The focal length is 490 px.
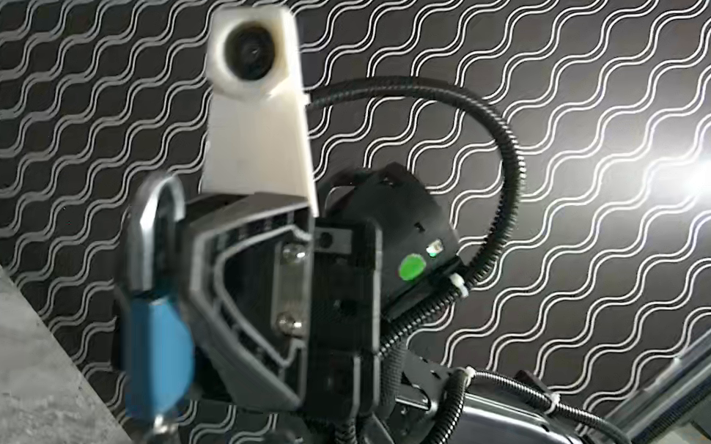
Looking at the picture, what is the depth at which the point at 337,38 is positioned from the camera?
65.3cm

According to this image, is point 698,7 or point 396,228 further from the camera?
point 698,7

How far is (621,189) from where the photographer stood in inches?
27.94

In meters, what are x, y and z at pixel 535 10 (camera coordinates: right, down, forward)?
(0.218, -0.253, 0.673)

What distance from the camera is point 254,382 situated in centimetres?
14.4

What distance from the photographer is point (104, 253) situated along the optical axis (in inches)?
26.23

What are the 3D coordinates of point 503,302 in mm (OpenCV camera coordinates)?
(174, 90, 717)

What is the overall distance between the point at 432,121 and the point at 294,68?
505 millimetres

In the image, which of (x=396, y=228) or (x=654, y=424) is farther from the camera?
(x=654, y=424)

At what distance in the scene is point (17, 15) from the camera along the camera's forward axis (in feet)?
2.012

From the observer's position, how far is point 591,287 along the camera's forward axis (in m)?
0.722

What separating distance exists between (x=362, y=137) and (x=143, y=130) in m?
0.308

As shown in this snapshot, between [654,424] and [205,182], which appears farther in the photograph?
[654,424]

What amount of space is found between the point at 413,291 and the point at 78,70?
0.609 meters

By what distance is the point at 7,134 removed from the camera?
2.078 ft

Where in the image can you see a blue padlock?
(157,346)

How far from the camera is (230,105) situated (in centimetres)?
18.5

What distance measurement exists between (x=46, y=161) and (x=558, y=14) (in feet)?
2.371
